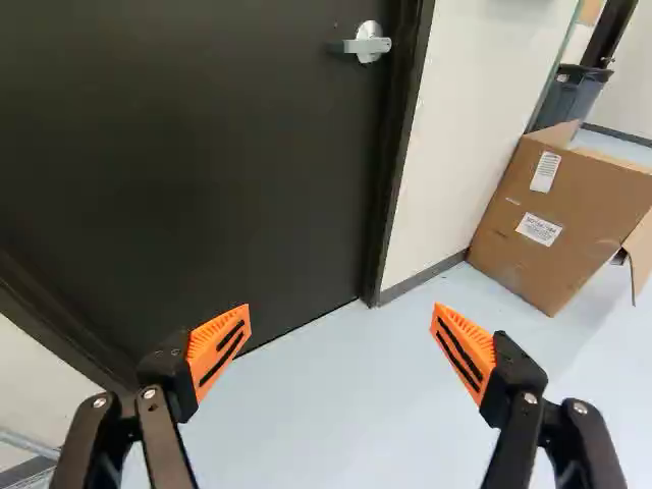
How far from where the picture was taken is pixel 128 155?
1.493 feet

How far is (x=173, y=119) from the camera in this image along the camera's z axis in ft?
1.512

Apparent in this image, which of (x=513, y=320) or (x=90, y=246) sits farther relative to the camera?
(x=513, y=320)

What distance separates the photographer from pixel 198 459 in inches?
26.70

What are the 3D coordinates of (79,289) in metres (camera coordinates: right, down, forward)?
(-0.537, 0.074, 0.503)

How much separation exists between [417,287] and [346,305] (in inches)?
14.24

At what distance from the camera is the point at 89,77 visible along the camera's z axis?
1.238 feet

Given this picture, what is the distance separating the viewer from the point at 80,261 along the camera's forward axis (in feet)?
1.598

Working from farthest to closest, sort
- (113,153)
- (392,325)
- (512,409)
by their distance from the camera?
(392,325), (113,153), (512,409)

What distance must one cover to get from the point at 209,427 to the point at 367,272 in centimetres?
75.2

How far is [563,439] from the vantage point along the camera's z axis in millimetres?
97

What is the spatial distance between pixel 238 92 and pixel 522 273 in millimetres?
1314

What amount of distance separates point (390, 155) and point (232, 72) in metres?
0.448

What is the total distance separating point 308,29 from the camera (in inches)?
18.84

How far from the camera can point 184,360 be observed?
120 mm

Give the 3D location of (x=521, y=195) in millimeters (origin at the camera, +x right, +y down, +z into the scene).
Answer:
(809, -258, 1042)

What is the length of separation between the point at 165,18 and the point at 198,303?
624 millimetres

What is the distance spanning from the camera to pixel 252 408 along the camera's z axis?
2.558ft

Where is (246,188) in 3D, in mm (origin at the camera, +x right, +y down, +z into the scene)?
(-217, -162, 598)

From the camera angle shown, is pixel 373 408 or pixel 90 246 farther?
pixel 373 408

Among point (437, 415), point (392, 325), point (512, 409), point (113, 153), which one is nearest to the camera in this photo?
point (512, 409)

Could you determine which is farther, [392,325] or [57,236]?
[392,325]

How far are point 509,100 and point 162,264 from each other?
3.964 ft
